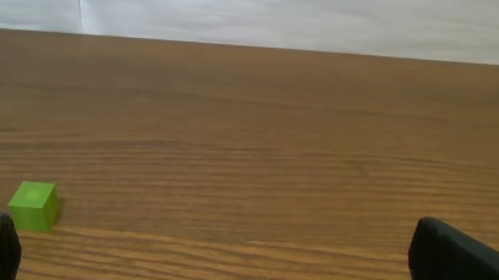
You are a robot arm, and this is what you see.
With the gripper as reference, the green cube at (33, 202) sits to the left.
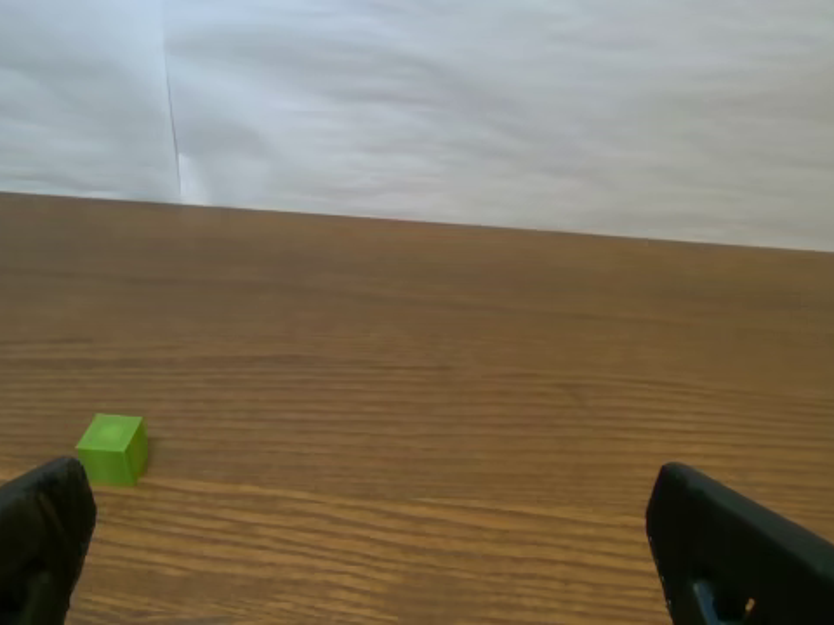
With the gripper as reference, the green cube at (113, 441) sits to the left.
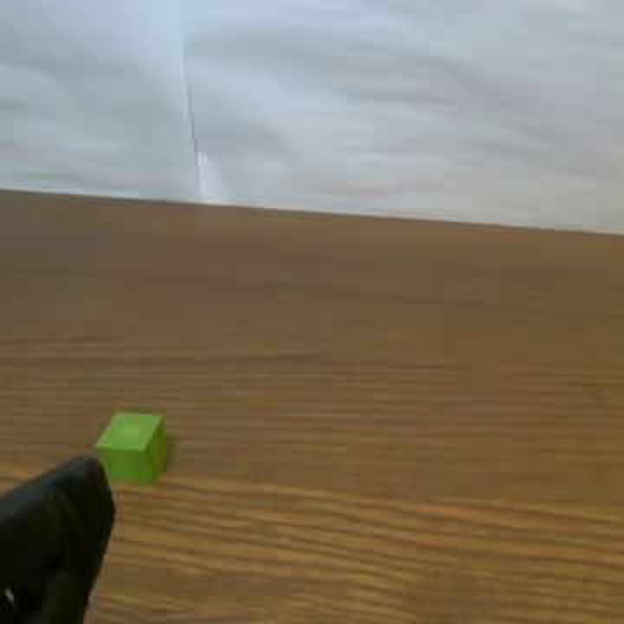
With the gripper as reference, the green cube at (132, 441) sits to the left.
